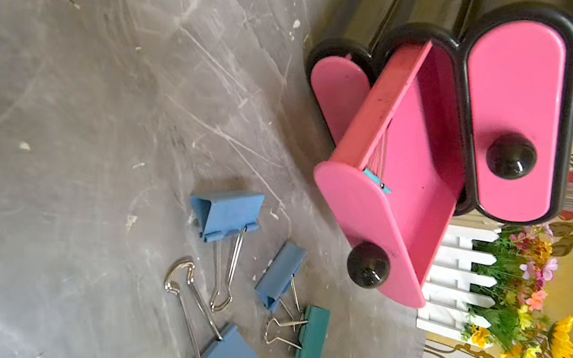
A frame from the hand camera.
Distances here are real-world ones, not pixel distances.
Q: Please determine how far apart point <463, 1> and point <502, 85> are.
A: 7 centimeters
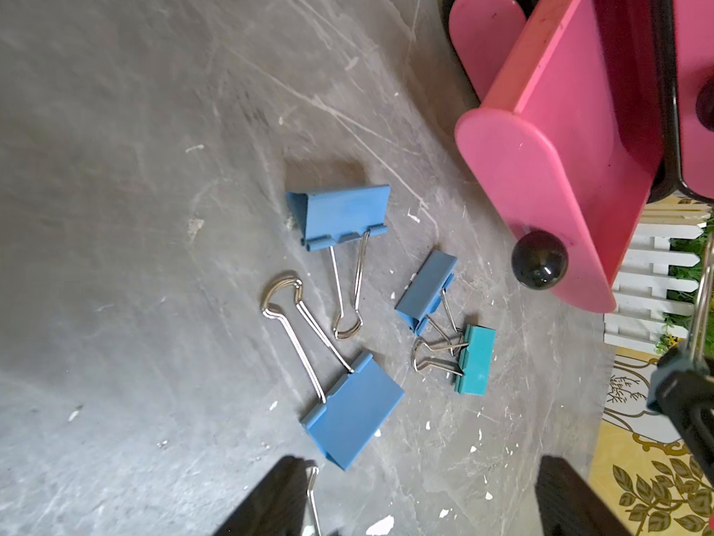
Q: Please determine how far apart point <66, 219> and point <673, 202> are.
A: 65 centimeters
